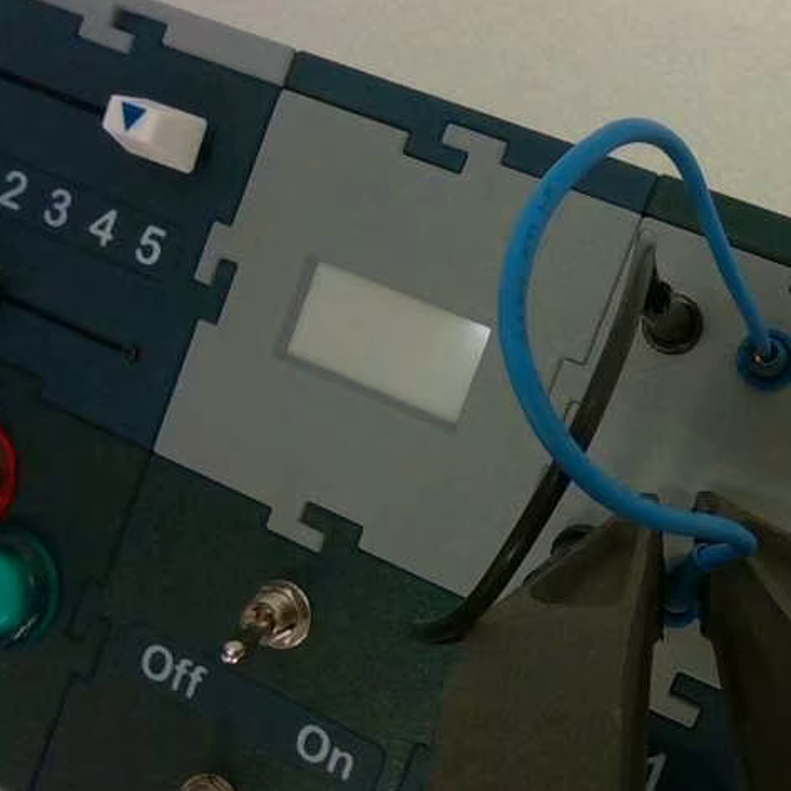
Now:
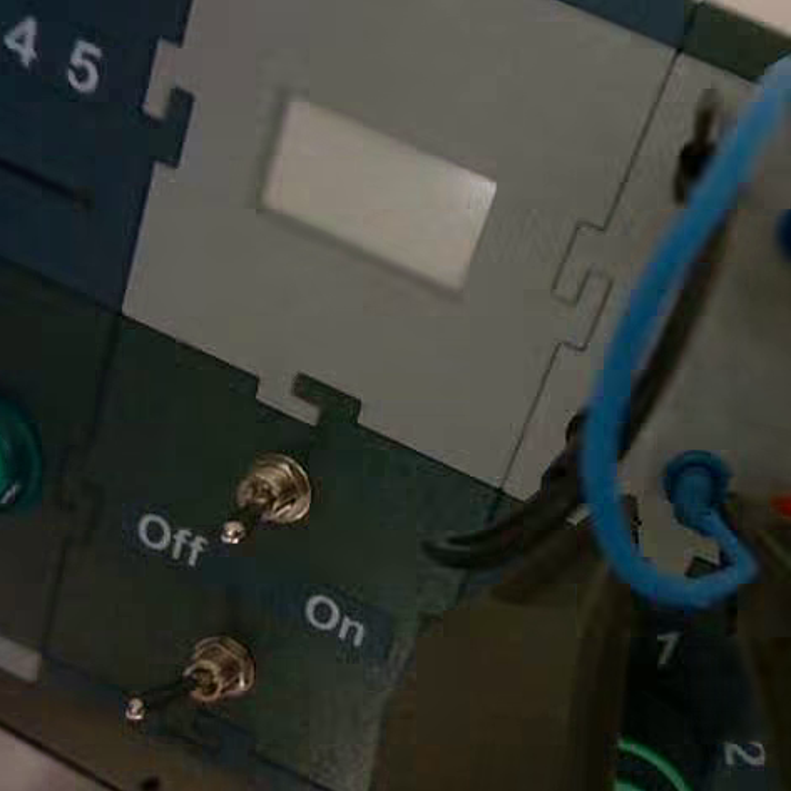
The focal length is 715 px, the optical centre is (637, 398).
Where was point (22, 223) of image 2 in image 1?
[78, 375]
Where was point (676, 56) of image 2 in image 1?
[641, 219]
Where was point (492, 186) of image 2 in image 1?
[487, 330]
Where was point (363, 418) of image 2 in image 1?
[363, 543]
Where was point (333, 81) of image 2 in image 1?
[354, 249]
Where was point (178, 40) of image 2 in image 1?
[229, 222]
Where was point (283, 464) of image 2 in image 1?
[286, 589]
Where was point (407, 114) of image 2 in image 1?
[415, 274]
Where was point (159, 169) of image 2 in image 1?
[201, 326]
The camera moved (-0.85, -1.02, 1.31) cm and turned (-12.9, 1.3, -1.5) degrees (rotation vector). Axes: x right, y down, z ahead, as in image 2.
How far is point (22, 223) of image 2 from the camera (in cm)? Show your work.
In image 1: (78, 375)
Lens distortion: too large to triangulate
Estimated depth ~ 16.4 cm
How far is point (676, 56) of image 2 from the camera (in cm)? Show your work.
In image 1: (641, 219)
Lens distortion: small
Without the rotation = (641, 219) rotated by (12.9, -1.3, 1.5) degrees = (632, 34)
Disparity in x = 632 - 676 = -44 px
Pixels from centre = 632 - 637 = -5 px
Depth = (focal length * move right - pixels from centre * move ahead) / disparity = (715 * (-0.85) - (-5) * 1.31) / (-44) = (-607.75 - (-6.55)) / (-44) = -601.2 / (-44) = 13.7 cm
